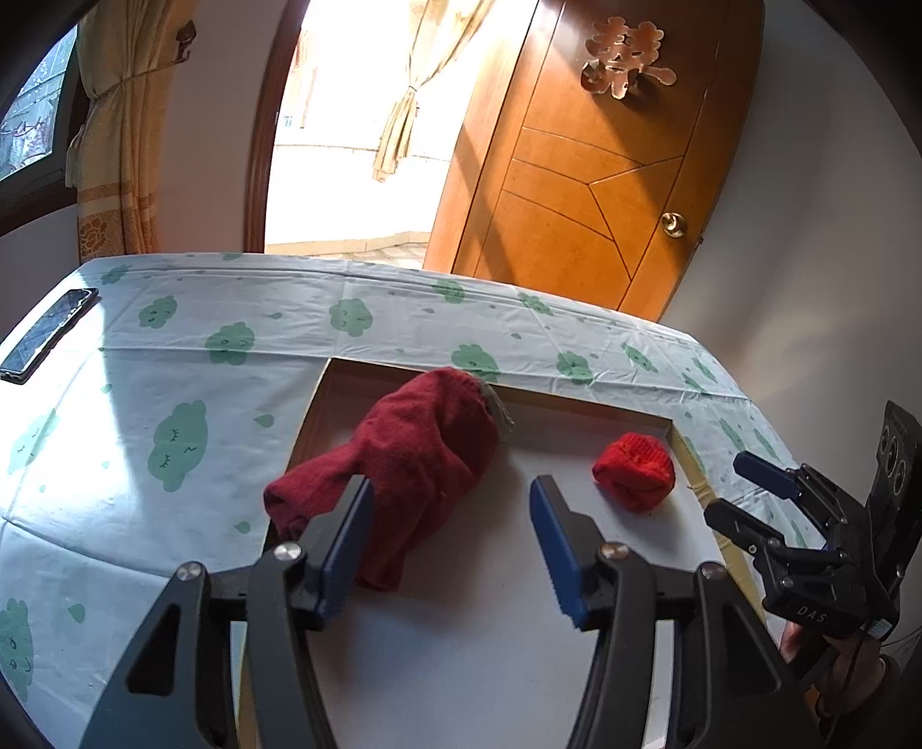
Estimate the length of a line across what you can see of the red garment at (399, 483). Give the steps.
Physical size ≈ 6.1 cm
Endpoints: (356, 428), (435, 530)
Size in the image = √((435 − 356)² + (530 − 428)²) = 129 px
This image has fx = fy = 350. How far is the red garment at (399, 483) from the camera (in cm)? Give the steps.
Depth = focal length × physical size / size in the image = 350 × 6.1 / 129 = 16.6 cm
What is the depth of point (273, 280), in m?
0.33
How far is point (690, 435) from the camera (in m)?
0.32
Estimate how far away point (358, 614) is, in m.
0.13
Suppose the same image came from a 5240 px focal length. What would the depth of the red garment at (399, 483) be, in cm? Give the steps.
Depth = focal length × physical size / size in the image = 5240 × 6.1 / 129 = 247.8 cm
